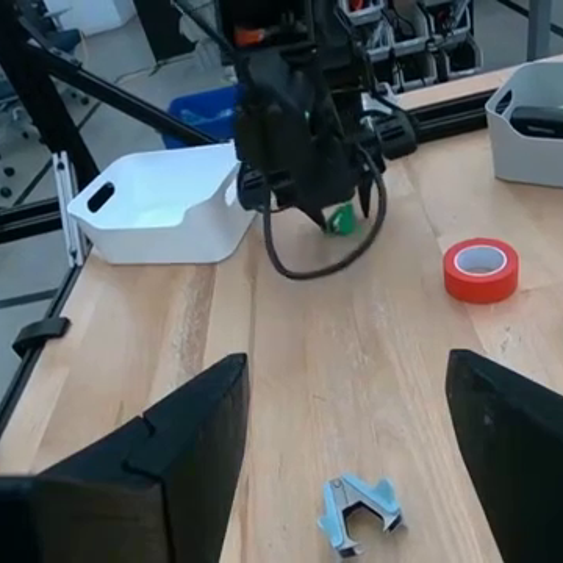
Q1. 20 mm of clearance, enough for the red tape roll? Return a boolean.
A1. false

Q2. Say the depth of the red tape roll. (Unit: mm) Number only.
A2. 442

